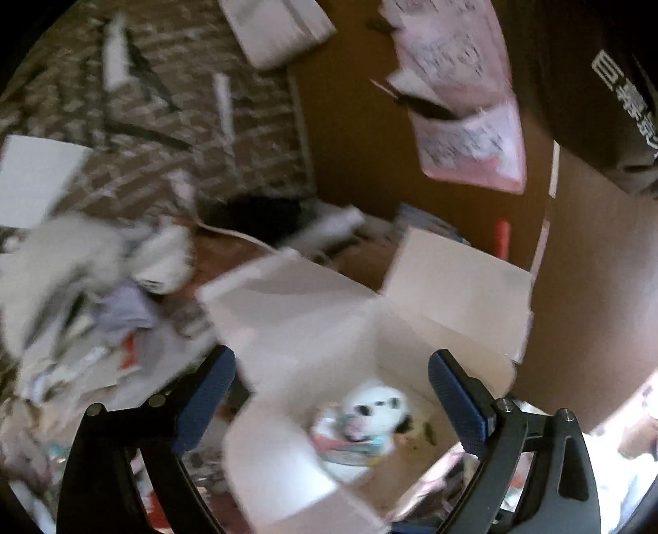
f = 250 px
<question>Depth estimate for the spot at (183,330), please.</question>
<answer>29.8 cm</answer>
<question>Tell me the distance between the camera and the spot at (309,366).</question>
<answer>21.4 cm</answer>
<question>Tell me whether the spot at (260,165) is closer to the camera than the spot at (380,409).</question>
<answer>Nope</answer>
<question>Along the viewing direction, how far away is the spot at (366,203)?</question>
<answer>57.8 cm</answer>
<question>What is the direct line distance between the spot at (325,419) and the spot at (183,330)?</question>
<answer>22.1 cm</answer>
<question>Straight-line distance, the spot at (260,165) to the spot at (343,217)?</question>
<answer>33.1 cm</answer>
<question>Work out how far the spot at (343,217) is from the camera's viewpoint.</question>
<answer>46.3 cm</answer>
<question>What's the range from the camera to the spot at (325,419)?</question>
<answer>21.4 cm</answer>
